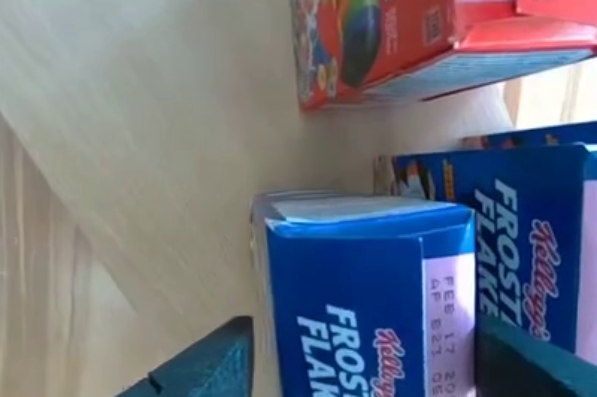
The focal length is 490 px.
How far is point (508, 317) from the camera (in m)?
0.14
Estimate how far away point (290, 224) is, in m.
0.09
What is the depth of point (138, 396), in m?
0.07
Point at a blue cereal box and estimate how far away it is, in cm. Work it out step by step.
Pixel: (366, 264)
Edges: (278, 356), (473, 354)
Size in the image = √((473 − 278)² + (356 − 354)²) = 195 px
True size ≈ 3.9 cm
Depth = focal length × true size ÷ size in the image = 490 × 3.9 ÷ 195 = 9.8 cm
